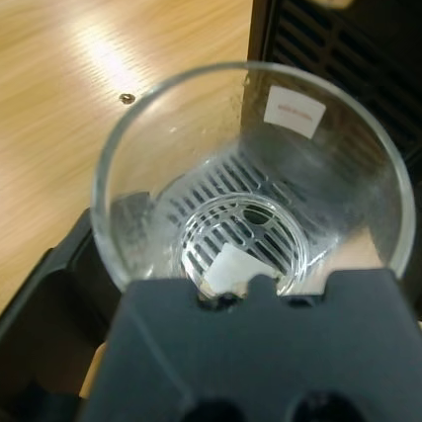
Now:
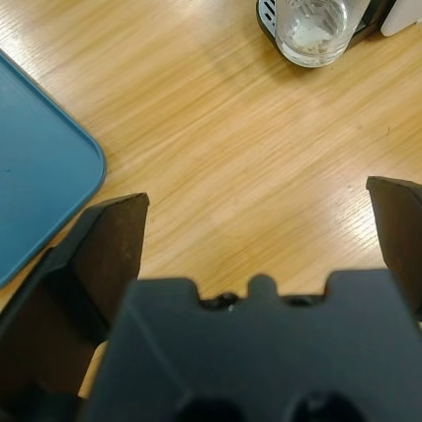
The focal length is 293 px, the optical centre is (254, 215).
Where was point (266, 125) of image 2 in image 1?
out of view
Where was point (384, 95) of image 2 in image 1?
hidden
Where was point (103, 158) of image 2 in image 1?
out of view
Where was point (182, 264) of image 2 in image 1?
out of view
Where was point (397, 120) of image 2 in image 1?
hidden
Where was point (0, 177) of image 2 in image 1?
out of view
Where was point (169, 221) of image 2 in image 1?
out of view
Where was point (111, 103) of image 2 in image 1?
out of view
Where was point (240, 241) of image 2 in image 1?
out of view
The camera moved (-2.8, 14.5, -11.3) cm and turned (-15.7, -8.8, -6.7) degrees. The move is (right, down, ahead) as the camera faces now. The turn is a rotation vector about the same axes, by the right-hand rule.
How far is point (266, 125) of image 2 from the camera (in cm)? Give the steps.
Same point in image 1: out of view, so can't triangulate
Depth by eye ≈ 26.9 cm
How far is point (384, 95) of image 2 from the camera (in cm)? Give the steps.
Same point in image 1: hidden, so can't triangulate
Depth by eye ≈ 27.4 cm
